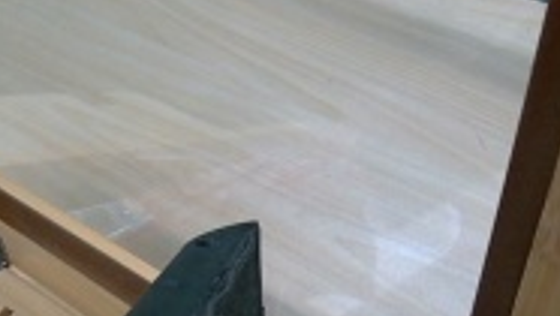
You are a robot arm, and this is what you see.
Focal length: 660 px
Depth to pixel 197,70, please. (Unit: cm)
35.5
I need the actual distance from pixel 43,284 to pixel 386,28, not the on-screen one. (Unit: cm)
21.9
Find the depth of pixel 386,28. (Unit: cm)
34.4
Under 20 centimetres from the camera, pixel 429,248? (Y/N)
N
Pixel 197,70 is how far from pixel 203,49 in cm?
1.6
